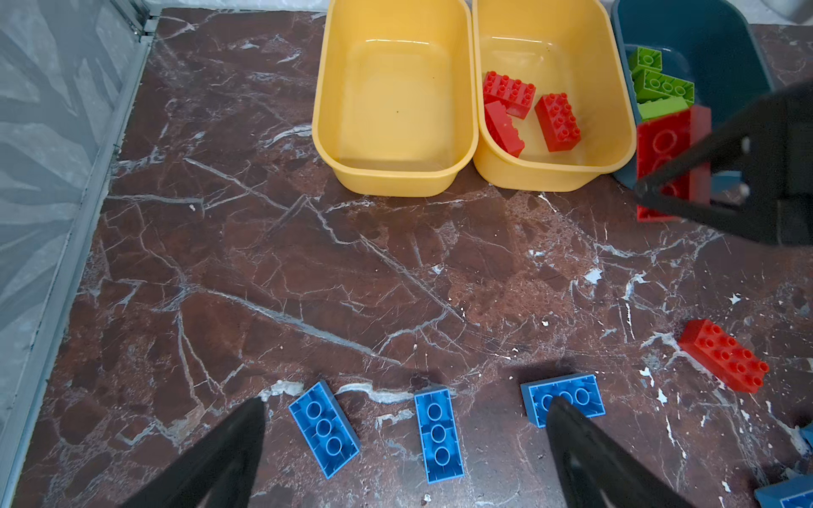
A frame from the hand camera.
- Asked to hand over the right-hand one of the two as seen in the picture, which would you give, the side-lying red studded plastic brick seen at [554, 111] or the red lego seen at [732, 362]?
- The red lego
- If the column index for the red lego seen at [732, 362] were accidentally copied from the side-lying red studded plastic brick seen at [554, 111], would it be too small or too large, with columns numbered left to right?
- Too small
